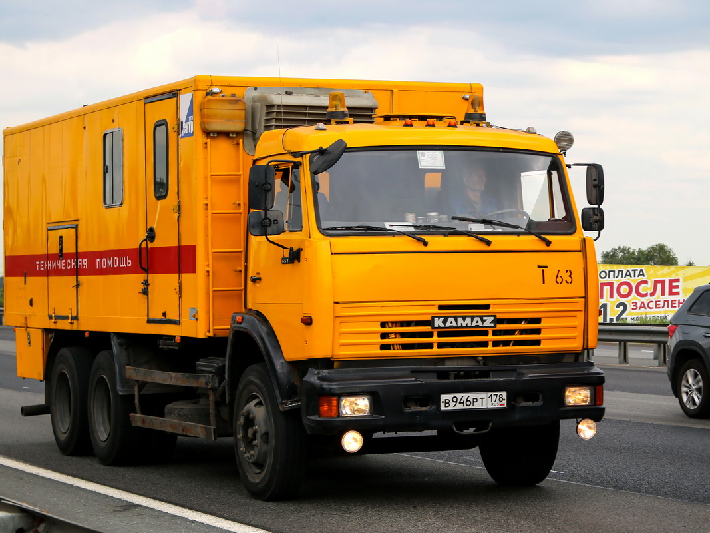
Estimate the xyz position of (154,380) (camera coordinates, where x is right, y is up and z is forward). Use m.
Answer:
(-1.74, -0.98, 10.16)

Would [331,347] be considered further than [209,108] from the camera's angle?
No

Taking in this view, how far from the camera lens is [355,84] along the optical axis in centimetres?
983

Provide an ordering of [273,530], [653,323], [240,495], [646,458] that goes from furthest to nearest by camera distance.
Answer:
[653,323]
[646,458]
[240,495]
[273,530]

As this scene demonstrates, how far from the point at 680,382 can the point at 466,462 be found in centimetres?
491

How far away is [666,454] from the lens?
10.9 m

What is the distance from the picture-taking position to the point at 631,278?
29.9 metres

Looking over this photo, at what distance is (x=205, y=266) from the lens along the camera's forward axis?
9.24m

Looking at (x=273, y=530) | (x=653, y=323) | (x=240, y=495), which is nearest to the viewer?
(x=273, y=530)

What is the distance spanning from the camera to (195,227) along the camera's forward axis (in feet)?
30.4

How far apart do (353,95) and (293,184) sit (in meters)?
1.80

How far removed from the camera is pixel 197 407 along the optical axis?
9841mm

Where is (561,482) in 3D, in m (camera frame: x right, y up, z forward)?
(1.64, -1.71, 9.25)

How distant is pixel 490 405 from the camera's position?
782cm

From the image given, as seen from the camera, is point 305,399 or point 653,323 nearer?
point 305,399

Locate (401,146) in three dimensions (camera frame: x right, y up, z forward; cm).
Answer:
(33, 84, 819)

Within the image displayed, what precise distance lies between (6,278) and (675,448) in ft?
24.9

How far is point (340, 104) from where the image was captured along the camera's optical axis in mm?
8790

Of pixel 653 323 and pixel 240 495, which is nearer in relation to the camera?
pixel 240 495

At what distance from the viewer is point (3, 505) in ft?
19.1

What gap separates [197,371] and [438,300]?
2.85 meters

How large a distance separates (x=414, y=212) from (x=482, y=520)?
82.8 inches

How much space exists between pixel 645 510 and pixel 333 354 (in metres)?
2.41
